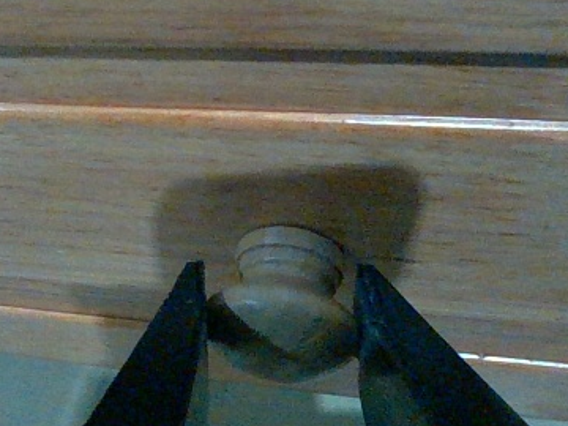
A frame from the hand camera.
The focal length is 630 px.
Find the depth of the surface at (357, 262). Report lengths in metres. 0.109
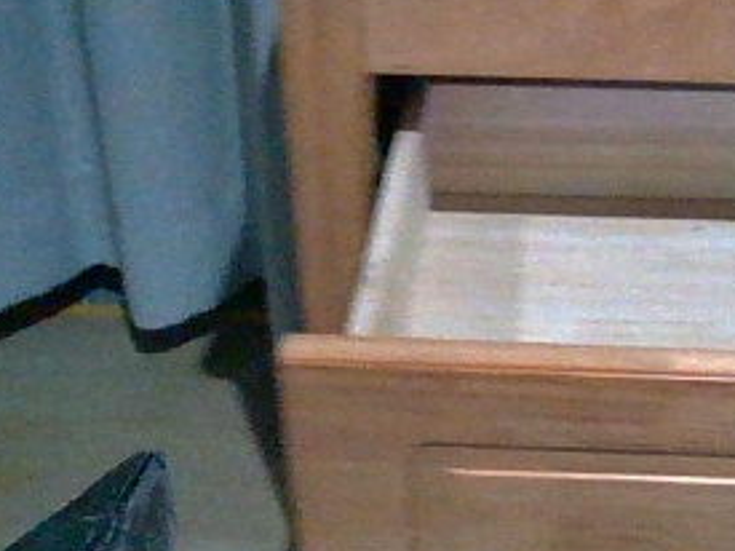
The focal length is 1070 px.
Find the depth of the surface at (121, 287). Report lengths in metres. 1.059
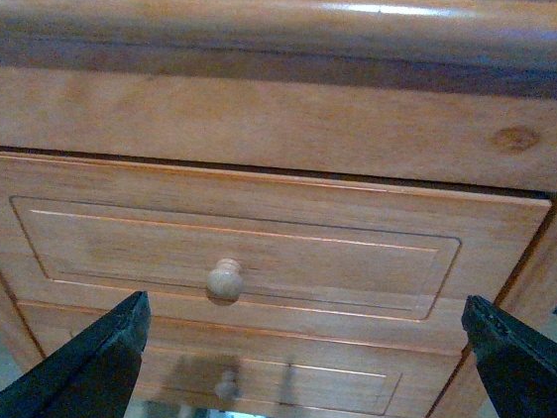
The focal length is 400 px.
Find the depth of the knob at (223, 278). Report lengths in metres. 0.272
